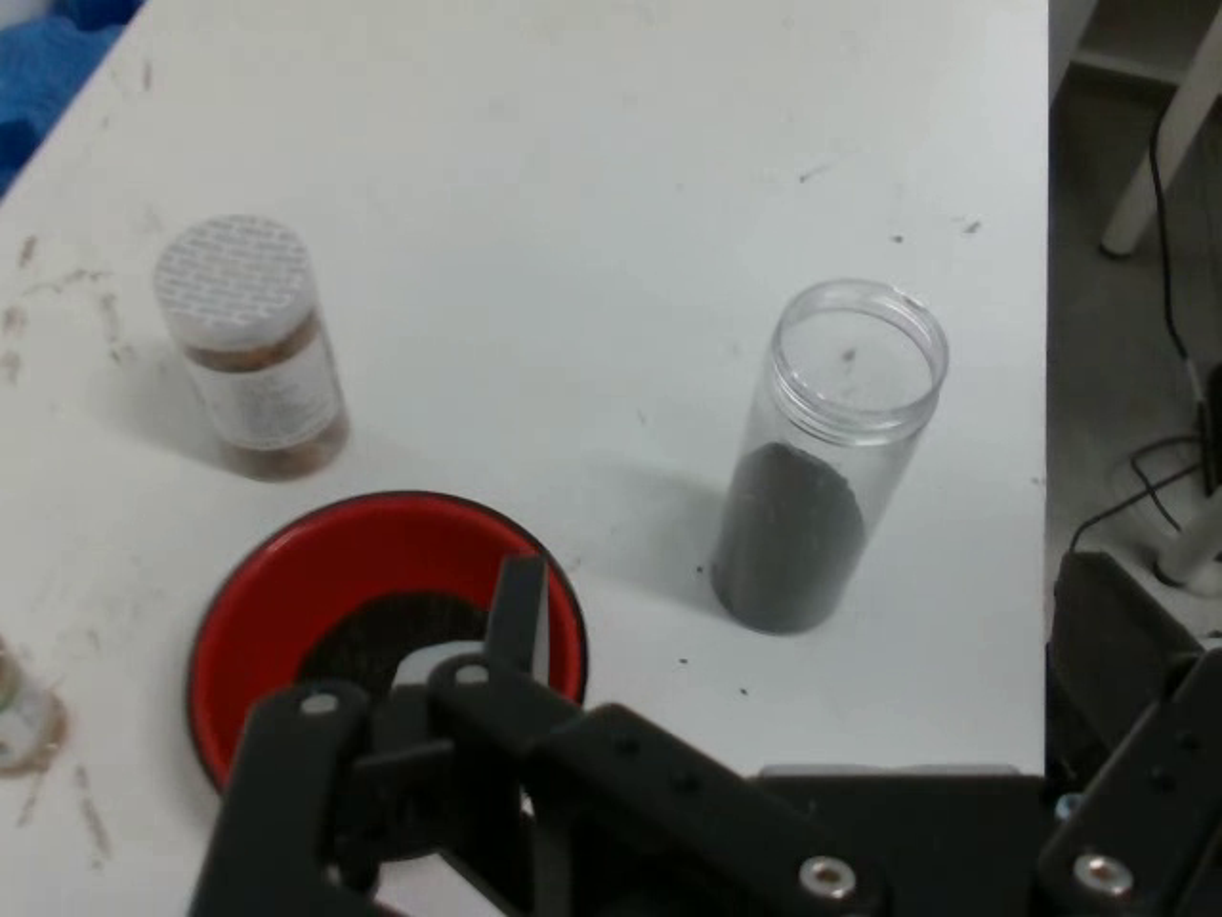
The physical width of the spice jar near <235, 277> comes out to 0.06 m.
Physically, the spice jar near <235, 277> is about 0.13 m in length.
The vector from the spice jar near <235, 277> to the red bowl near <413, 539> has a length of 0.13 m.
